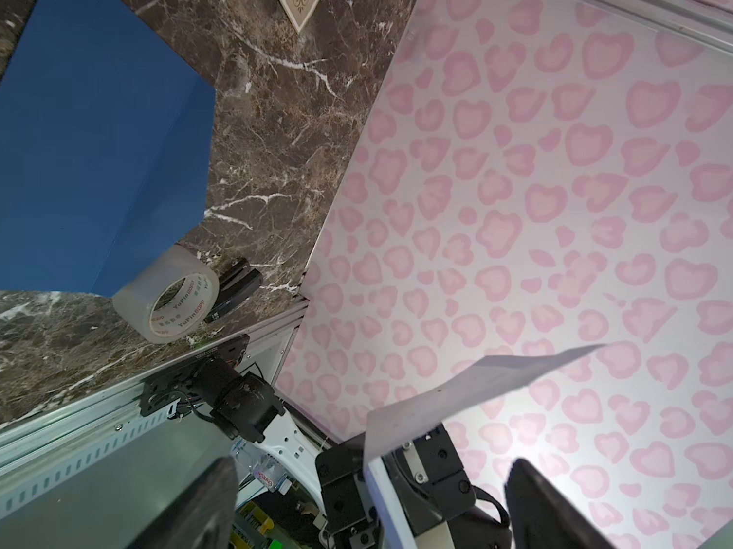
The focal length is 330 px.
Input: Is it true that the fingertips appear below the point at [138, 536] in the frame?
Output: No.
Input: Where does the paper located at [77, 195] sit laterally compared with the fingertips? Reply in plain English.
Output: 23.8 cm to the left to line up with the paper located at [77, 195].
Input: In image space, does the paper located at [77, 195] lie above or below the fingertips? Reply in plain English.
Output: The paper located at [77, 195] appears above the fingertips in the picture.
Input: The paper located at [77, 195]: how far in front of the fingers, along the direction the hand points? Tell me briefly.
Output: Approx. 20.5 cm.
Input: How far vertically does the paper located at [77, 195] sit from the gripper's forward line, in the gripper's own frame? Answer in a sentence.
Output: Go 3.4 cm up.
